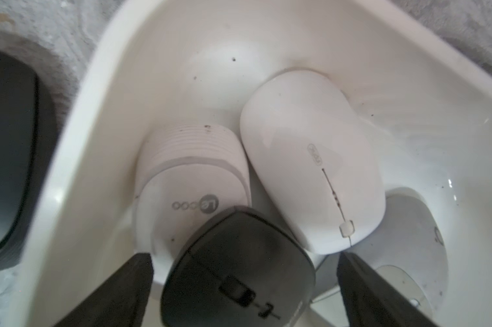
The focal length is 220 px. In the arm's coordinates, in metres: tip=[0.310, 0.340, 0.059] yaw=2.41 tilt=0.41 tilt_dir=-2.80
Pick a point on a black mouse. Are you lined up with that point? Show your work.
Black mouse: pixel (238, 268)
Where the gripper would land: (248, 264)
Gap right in the picture: about -0.005 m
Gap up in the picture: about 0.002 m
Picture right, in the arm's axes = (cos(yaw), sin(yaw)) = (cos(2.41), sin(2.41)) = (-0.744, 0.668)
Picture up, in the arm's axes = (-sin(yaw), cos(yaw)) = (-0.668, -0.744)
Move = gap right * picture right + gap up * picture up = -0.005 * (-0.744, 0.668) + 0.002 * (-0.668, -0.744) = (0.002, -0.005) m
Goal = tip + move = (0.310, 0.340) + (0.002, -0.005) = (0.312, 0.335) m
Length of the move = sqrt(0.002^2 + (-0.005)^2) = 0.005 m
Lined up (within 0.02 m)? 0.005 < 0.02, so yes
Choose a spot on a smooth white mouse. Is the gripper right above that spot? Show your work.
Smooth white mouse: pixel (312, 156)
Where the gripper would land: (248, 264)
Gap right in the picture: about 0.037 m
Gap up in the picture: about 0.040 m
Picture right, in the arm's axes = (cos(yaw), sin(yaw)) = (cos(2.41), sin(2.41)) = (-0.744, 0.668)
Picture up, in the arm's axes = (-sin(yaw), cos(yaw)) = (-0.668, -0.744)
Move = gap right * picture right + gap up * picture up = 0.037 * (-0.744, 0.668) + 0.040 * (-0.668, -0.744) = (-0.054, -0.005) m
Goal = tip + move = (0.310, 0.340) + (-0.054, -0.005) = (0.256, 0.335) m
Length of the move = sqrt((-0.054)^2 + (-0.005)^2) = 0.054 m
Lined up (within 0.02 m)? 0.054 >= 0.02, so no
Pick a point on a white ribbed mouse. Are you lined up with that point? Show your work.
White ribbed mouse: pixel (190, 176)
Where the gripper would land: (248, 264)
Gap right in the picture: about -0.024 m
Gap up in the picture: about 0.035 m
Picture right, in the arm's axes = (cos(yaw), sin(yaw)) = (cos(2.41), sin(2.41)) = (-0.744, 0.668)
Picture up, in the arm's axes = (-sin(yaw), cos(yaw)) = (-0.668, -0.744)
Move = gap right * picture right + gap up * picture up = -0.024 * (-0.744, 0.668) + 0.035 * (-0.668, -0.744) = (-0.006, -0.042) m
Goal = tip + move = (0.310, 0.340) + (-0.006, -0.042) = (0.304, 0.298) m
Length of the move = sqrt((-0.006)^2 + (-0.042)^2) = 0.042 m
Lined up (within 0.02 m)? 0.042 >= 0.02, so no
